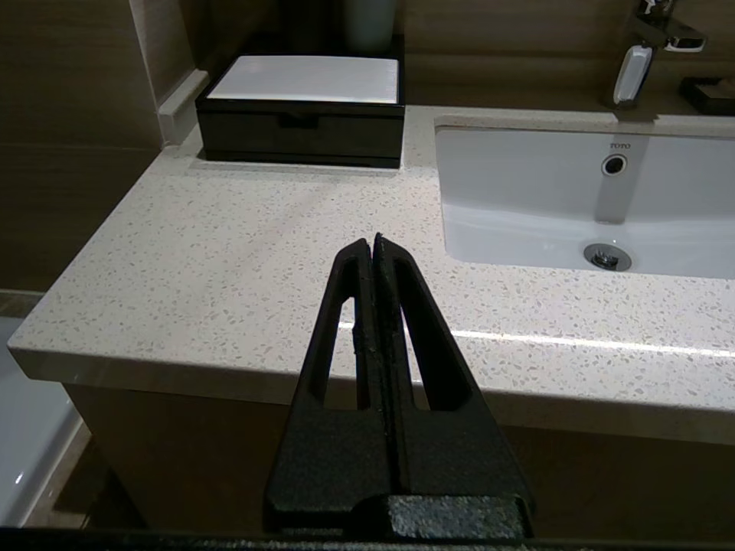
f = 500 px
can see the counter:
yes
